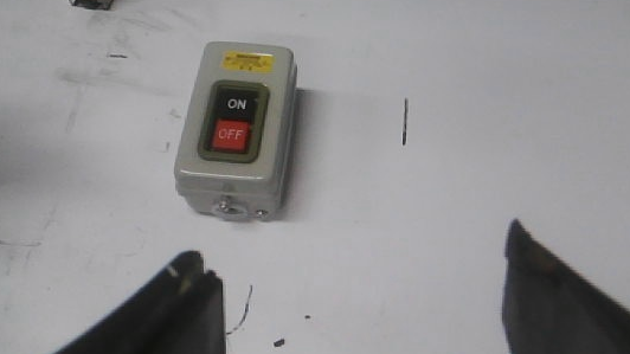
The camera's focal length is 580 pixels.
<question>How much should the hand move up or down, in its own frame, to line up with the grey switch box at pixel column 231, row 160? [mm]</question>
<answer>Move the gripper 55mm down.</answer>
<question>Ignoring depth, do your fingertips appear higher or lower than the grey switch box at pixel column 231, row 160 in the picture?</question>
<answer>In the picture, the fingertips appear lower than the grey switch box at pixel column 231, row 160.</answer>
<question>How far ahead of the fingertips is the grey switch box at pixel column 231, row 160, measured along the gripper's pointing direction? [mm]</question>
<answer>About 189mm, forward only.</answer>
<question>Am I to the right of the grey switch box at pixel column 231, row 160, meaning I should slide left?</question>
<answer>yes</answer>
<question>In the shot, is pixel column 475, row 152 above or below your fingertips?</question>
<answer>Pixel column 475, row 152 appears above the fingertips in the shot.</answer>
